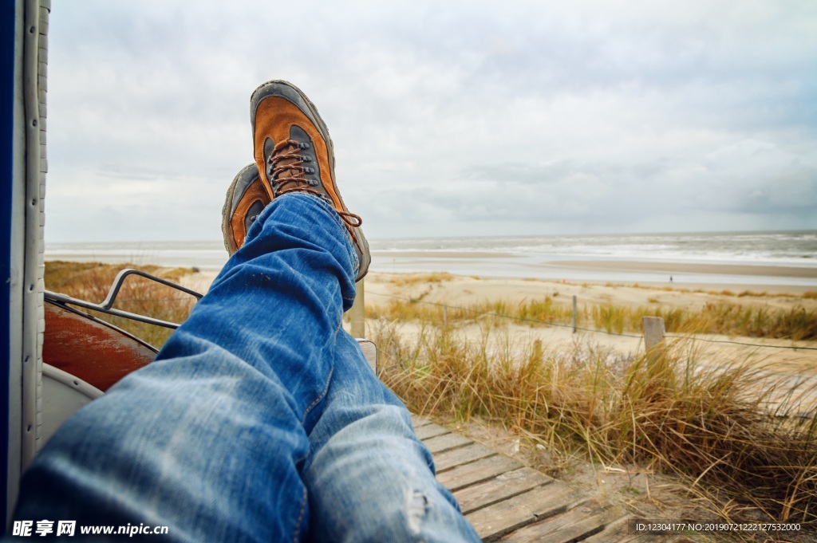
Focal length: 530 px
camera-to-metal handrail at pixel column 115, row 293 distance:
106.8 cm
